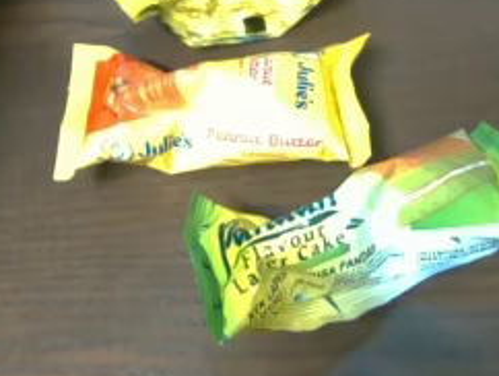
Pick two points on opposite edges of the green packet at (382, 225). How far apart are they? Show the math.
Physical size ≈ 4.3 cm
Opposite edges: (368, 165), (399, 294)
Apparent size = √((399 - 368)² + (294 - 165)²) = 133 px
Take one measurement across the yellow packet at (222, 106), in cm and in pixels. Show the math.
Physical size ≈ 11.3 cm
Opposite edges: (66, 112), (357, 101)
Apparent size = √((357 - 66)² + (112 - 101)²) = 291 px
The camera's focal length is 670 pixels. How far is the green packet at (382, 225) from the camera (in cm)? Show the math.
Distance from the camera = focal length · physical size / apparent size = 670 · 4.3 / 133 = 21.7 cm
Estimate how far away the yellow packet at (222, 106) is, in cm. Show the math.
Distance from the camera = focal length · physical size / apparent size = 670 · 11.3 / 291 = 26.0 cm
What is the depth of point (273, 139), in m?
0.246
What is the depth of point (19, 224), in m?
0.260
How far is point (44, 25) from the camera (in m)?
0.331
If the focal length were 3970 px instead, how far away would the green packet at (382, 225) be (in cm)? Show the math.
Distance from the camera = focal length · physical size / apparent size = 3970 · 4.3 / 133 = 128.4 cm
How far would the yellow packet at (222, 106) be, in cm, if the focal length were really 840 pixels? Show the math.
Distance from the camera = focal length · physical size / apparent size = 840 · 11.3 / 291 = 32.6 cm
